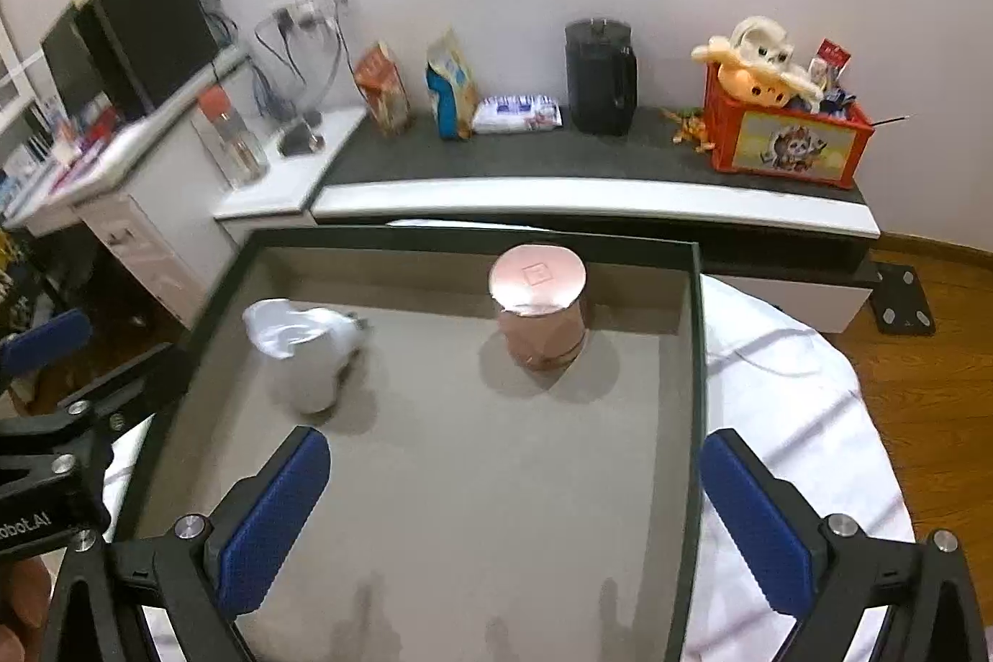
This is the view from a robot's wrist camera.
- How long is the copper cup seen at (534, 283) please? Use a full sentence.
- The object referred to as the copper cup seen at (534, 283) is roughly 6 centimetres long.
